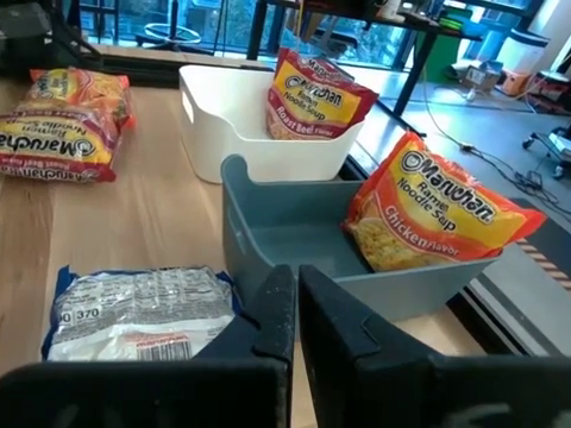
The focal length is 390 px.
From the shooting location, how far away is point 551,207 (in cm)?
258.1

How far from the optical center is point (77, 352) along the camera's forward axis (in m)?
0.203

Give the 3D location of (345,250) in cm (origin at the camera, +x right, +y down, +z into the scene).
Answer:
(5.7, 3.4, 37.1)

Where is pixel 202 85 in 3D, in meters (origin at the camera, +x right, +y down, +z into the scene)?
(-0.100, -0.156, 0.462)

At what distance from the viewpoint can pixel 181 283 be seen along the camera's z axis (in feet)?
0.836

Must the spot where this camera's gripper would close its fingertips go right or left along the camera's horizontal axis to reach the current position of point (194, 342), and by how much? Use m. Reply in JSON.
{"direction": "left", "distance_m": 0.058}

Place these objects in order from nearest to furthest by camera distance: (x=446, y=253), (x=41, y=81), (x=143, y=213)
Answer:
(x=446, y=253), (x=143, y=213), (x=41, y=81)

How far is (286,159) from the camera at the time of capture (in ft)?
1.388

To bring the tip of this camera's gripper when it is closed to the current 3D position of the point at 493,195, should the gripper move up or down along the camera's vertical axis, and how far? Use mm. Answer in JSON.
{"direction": "up", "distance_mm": 33}

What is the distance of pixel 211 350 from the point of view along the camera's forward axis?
2.36 inches

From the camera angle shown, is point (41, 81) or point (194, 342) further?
point (41, 81)

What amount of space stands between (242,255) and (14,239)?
0.602 feet

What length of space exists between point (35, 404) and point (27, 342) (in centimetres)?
24.5

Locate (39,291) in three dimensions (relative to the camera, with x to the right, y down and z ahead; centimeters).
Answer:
(-17.1, 5.4, 25.7)

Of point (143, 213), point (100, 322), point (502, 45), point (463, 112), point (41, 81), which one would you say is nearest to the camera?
point (100, 322)

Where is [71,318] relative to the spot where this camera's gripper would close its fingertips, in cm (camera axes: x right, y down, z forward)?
(-13.0, 4.2, 11.0)

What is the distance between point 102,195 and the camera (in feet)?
1.163

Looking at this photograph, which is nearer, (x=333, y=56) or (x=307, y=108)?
(x=307, y=108)

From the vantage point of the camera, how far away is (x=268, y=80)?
0.497 m

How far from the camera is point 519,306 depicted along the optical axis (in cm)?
171.9

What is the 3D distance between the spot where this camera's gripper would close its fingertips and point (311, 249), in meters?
0.252

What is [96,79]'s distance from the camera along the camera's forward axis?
465mm

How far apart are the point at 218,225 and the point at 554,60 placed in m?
5.479

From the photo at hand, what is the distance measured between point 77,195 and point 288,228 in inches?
7.83

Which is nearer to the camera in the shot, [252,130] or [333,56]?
[252,130]

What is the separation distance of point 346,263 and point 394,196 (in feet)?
0.240

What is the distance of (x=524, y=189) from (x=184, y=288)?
2.988m
